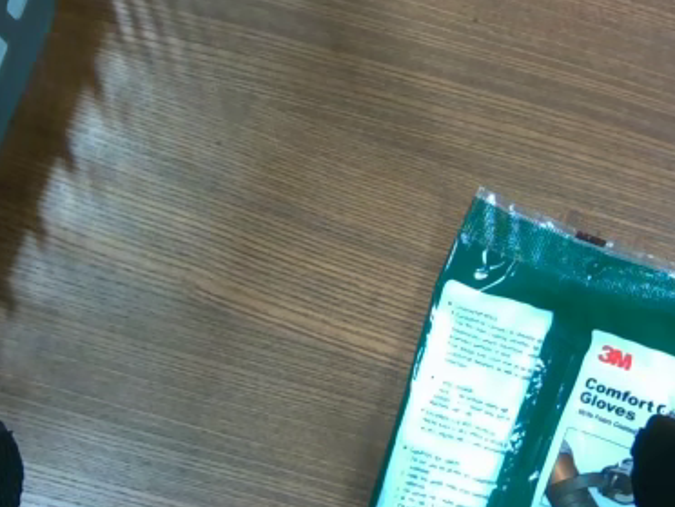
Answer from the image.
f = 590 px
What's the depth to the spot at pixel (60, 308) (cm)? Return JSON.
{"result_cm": 27.4}

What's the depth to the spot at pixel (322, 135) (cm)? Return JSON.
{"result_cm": 28.4}

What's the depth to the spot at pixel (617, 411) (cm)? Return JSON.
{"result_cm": 27.3}

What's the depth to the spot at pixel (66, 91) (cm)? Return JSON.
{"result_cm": 27.8}

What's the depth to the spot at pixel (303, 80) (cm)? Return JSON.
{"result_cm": 28.5}

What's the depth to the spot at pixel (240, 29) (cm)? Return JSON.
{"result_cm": 28.5}

